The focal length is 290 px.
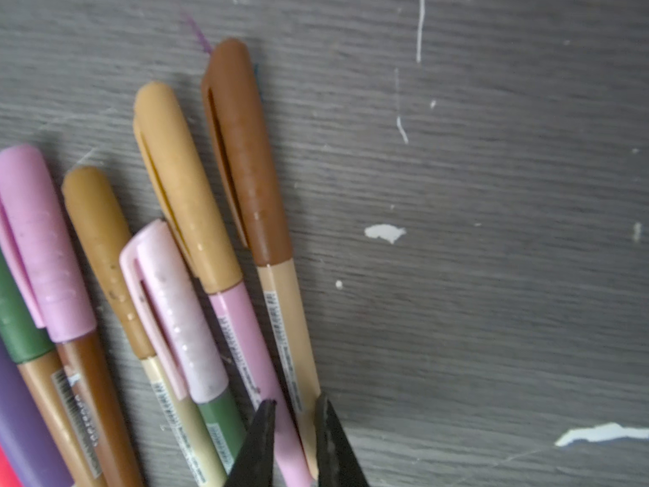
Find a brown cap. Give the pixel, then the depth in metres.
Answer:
(246, 160), 0.078 metres

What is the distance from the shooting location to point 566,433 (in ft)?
0.38

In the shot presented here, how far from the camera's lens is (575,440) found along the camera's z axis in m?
0.12

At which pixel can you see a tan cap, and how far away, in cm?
(183, 187), 8.1 cm

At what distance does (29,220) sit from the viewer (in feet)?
0.26

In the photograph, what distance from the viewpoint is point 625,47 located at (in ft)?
0.30

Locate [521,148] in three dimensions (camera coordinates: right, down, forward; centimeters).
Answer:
(6.1, -2.8, 9.5)

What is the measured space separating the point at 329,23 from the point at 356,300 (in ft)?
0.27

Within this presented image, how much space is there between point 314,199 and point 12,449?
0.14 metres

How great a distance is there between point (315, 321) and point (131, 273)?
0.06m

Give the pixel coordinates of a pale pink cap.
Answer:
[176, 310]

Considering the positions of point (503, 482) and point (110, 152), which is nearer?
point (110, 152)

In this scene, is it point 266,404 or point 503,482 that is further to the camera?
point 503,482

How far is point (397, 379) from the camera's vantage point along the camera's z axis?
107 millimetres

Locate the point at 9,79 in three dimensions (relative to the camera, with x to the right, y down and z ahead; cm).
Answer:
(-9.9, -4.9, 8.2)

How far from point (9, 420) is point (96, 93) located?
11.1 centimetres

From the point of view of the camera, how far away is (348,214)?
0.314 feet

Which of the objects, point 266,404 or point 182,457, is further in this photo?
point 182,457

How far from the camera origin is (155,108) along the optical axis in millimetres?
77

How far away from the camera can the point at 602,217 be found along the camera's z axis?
10.0 cm
